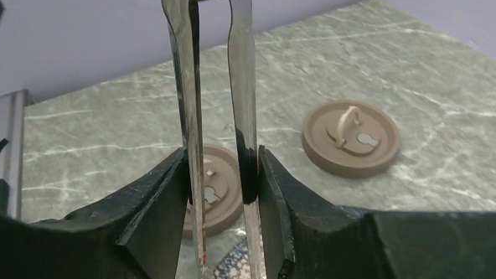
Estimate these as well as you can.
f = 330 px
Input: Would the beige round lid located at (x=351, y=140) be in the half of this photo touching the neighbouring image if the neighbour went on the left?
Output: No
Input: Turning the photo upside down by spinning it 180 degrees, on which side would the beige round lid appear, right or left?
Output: Left
